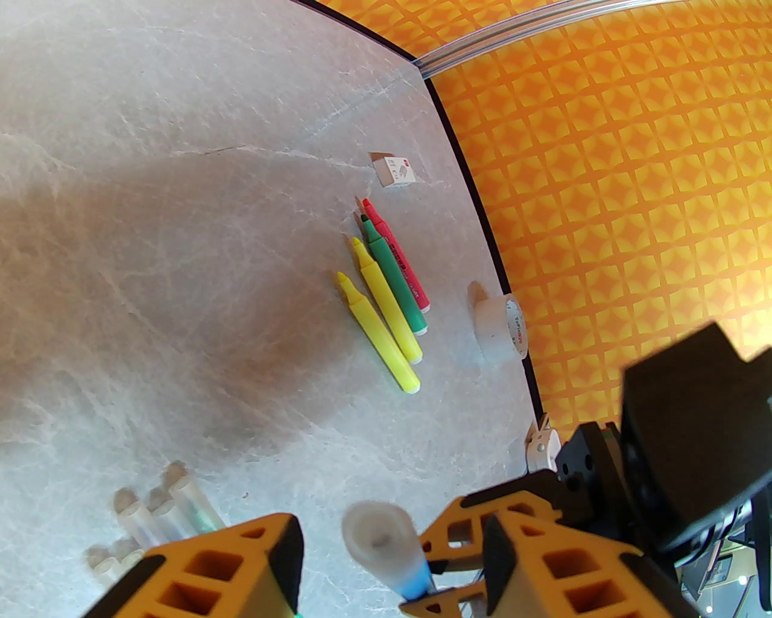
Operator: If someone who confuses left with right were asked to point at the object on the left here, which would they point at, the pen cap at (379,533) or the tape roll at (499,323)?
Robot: The tape roll
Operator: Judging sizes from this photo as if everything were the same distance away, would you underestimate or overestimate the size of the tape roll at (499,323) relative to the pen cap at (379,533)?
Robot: Underestimate
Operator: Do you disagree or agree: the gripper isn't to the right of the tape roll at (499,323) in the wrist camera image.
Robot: Agree
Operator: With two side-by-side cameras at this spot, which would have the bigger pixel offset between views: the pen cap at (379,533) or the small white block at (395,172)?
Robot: The pen cap
